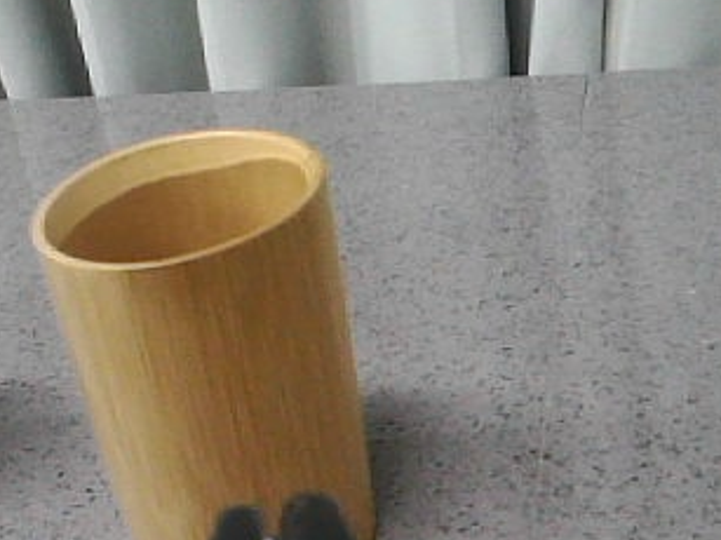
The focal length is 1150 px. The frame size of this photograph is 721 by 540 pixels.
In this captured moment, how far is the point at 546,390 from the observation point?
1.411ft

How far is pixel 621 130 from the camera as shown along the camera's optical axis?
60.5 cm

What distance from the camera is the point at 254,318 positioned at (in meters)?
0.294

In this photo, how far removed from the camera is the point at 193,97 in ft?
2.369

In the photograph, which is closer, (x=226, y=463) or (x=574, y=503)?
(x=226, y=463)

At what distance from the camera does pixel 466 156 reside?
0.602 m

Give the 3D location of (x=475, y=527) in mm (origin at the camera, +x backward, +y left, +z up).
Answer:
(-373, -36, -82)

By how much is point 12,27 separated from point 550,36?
0.343 m

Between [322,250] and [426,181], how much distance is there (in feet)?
0.925

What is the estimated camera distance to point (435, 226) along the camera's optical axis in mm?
545

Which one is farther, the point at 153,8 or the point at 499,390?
the point at 153,8

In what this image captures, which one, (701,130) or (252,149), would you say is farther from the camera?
(701,130)

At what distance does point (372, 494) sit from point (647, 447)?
0.096m

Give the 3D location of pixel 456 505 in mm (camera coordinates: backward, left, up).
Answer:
(-383, -31, -77)

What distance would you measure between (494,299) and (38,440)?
0.634ft

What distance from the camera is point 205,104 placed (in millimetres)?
711

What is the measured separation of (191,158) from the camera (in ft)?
1.142

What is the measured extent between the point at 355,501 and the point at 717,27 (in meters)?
0.418

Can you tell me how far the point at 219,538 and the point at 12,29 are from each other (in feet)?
2.294

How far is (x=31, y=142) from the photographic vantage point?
2.269 feet

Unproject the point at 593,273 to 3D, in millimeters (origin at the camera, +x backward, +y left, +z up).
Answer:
(-494, -97, -1)

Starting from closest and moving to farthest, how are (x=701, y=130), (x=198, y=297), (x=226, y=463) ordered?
(x=198, y=297) < (x=226, y=463) < (x=701, y=130)

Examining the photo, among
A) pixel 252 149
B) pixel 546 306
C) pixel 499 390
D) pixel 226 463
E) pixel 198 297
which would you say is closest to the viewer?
pixel 198 297
